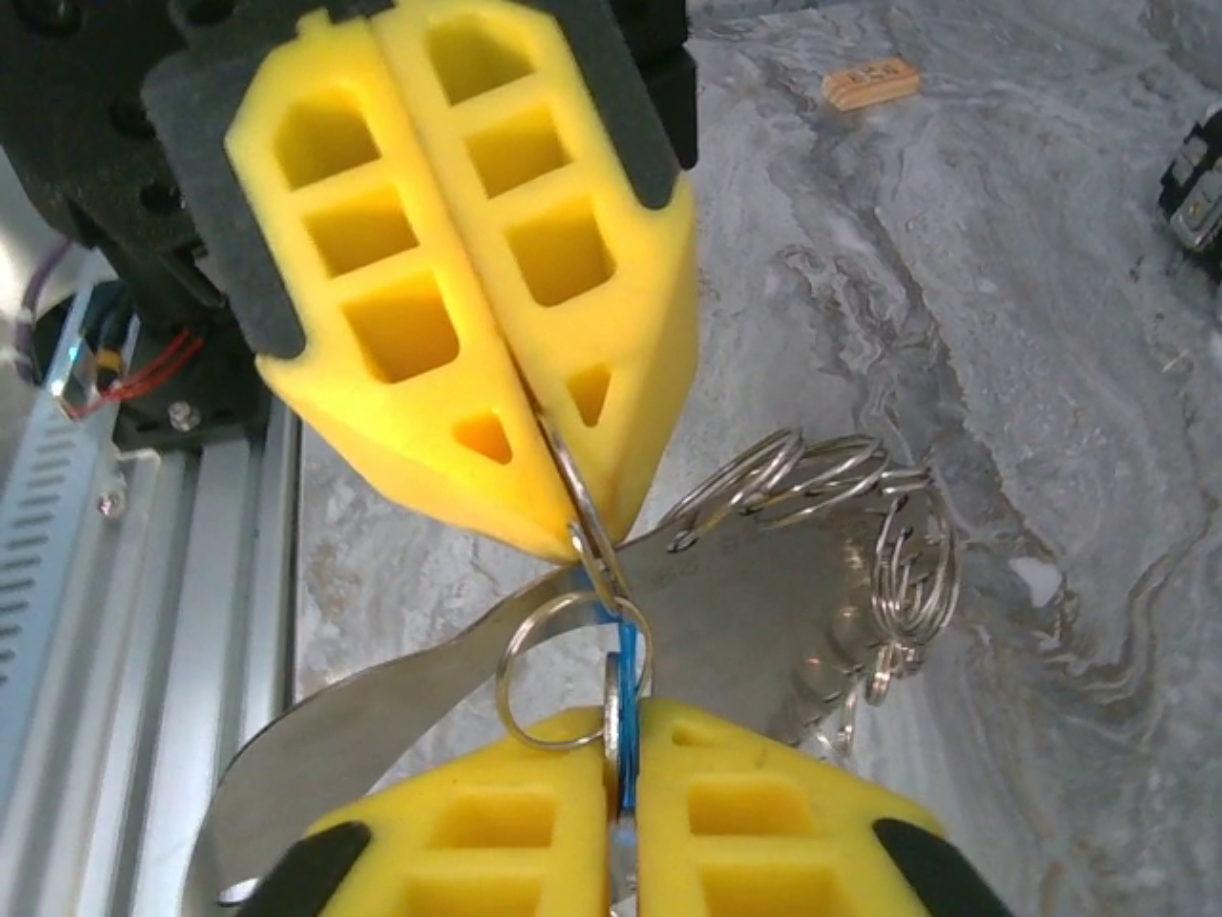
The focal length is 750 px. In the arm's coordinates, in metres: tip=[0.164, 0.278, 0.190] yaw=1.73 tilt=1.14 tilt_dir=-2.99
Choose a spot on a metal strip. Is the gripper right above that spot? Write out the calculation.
Metal strip: pixel (146, 660)
Going straight down, the gripper lands at: (622, 741)
Error right in the picture: about -0.185 m
Error up in the picture: about 0.096 m
Picture right, in the arm's axes = (cos(yaw), sin(yaw)) = (cos(1.73), sin(1.73)) = (-0.159, 0.987)
Picture up, in the arm's axes = (-sin(yaw), cos(yaw)) = (-0.987, -0.159)
Move = error right * picture right + error up * picture up = -0.185 * (-0.159, 0.987) + 0.096 * (-0.987, -0.159) = (-0.065, -0.198) m
New position = tip + move = (0.164, 0.278) + (-0.065, -0.198) = (0.099, 0.080) m
Distance to move = sqrt((-0.065)^2 + (-0.198)^2) = 0.208 m
Lined up (within 0.02 m)? 0.208 >= 0.02, so no
